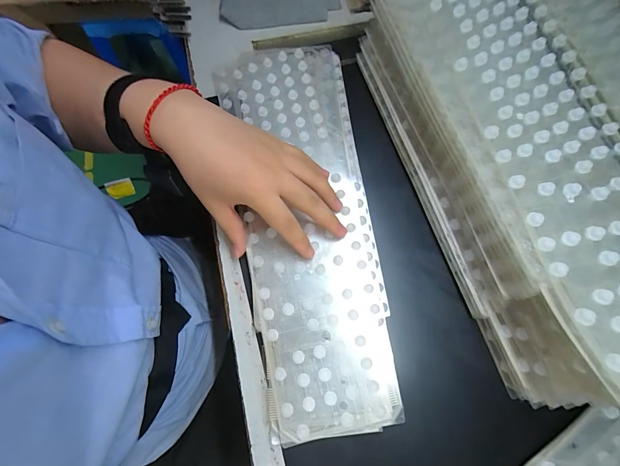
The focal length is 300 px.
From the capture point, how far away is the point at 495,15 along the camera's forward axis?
289 millimetres

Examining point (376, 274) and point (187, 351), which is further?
point (187, 351)

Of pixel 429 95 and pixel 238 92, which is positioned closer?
pixel 429 95

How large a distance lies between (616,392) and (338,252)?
0.207m

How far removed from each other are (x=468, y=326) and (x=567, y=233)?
4.54 inches

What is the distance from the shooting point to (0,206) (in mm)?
179

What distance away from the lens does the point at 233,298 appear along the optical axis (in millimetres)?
293

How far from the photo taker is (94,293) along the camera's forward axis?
0.237m

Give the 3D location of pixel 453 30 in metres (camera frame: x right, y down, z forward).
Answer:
(0.136, -0.191, 0.284)

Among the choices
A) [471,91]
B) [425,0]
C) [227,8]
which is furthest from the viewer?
[227,8]

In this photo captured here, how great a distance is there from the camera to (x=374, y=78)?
35.6cm

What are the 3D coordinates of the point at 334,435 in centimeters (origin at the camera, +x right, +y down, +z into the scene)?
(2.1, 16.8, 25.1)

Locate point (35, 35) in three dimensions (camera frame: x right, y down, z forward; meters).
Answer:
(-0.266, -0.191, 0.292)

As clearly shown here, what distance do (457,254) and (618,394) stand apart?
0.138 meters

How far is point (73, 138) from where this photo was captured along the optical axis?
0.314m

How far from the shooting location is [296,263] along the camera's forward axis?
11.45 inches

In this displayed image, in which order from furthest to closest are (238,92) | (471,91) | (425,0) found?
1. (238,92)
2. (425,0)
3. (471,91)

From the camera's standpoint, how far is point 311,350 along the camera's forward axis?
0.880ft

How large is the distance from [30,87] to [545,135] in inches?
16.82

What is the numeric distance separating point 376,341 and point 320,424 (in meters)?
0.083

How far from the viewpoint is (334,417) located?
25.2cm

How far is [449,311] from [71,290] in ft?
1.040

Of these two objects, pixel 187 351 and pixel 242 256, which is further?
pixel 187 351
